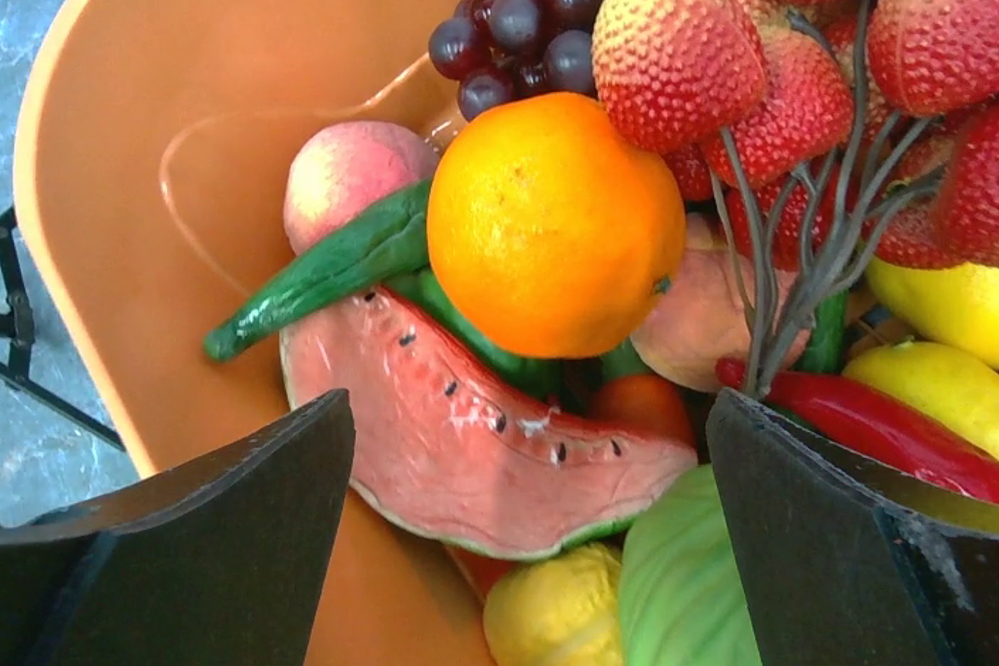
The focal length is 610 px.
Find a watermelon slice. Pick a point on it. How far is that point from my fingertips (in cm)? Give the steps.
Where the fingertips would meet: at (530, 401), depth: about 15.0 cm
Watermelon slice: at (500, 475), depth: about 19.7 cm
Forward = object depth - fingertip depth = 19.7 - 15.0 = 4.7 cm
Right of the fingertips: about -1.0 cm
Down from the fingertips: about 2.9 cm
Total distance = sqrt(forward^2 + right^2 + down^2) = sqrt(4.7^2 + (-1.0)^2 + 2.9^2) = 5.6 cm
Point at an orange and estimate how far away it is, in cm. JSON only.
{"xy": [554, 203], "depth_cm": 14.7}
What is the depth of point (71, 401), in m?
0.360
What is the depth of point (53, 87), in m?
0.172
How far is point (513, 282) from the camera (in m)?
0.154
